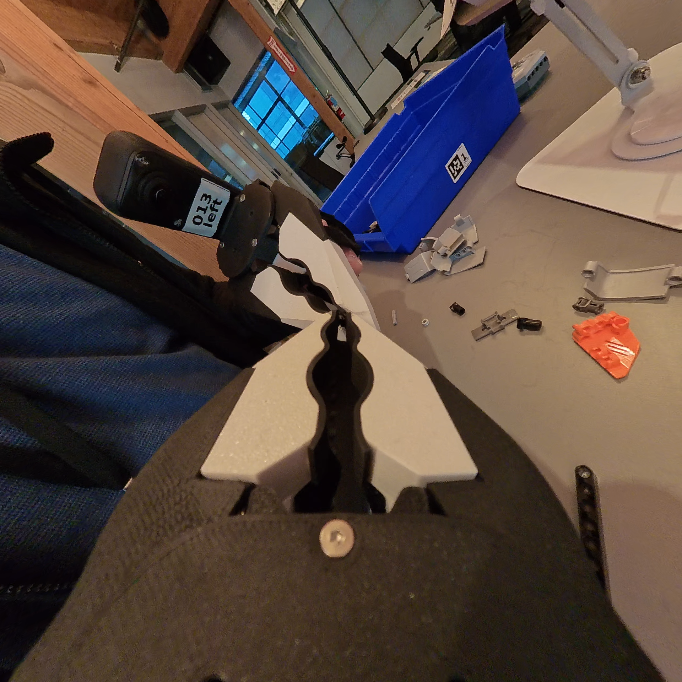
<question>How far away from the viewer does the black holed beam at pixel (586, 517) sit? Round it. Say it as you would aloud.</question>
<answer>six inches</answer>
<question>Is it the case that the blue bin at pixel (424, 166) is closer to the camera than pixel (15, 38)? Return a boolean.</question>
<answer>true</answer>
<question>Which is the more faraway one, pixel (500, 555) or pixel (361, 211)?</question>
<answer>pixel (361, 211)</answer>
